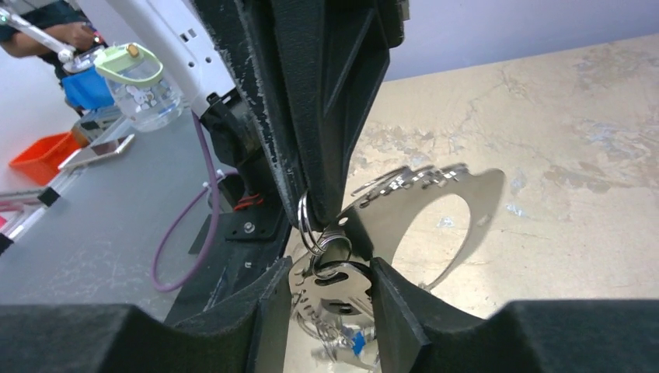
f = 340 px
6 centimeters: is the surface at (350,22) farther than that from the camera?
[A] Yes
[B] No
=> [A] Yes
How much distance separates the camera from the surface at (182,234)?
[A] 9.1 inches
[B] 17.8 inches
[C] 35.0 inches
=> [B] 17.8 inches
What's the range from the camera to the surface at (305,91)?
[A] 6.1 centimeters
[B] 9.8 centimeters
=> [B] 9.8 centimeters
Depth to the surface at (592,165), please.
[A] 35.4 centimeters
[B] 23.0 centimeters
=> [A] 35.4 centimeters
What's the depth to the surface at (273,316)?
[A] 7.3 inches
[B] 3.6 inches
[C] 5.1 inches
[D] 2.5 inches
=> [B] 3.6 inches
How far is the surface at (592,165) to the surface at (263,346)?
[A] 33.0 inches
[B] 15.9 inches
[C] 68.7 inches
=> [B] 15.9 inches
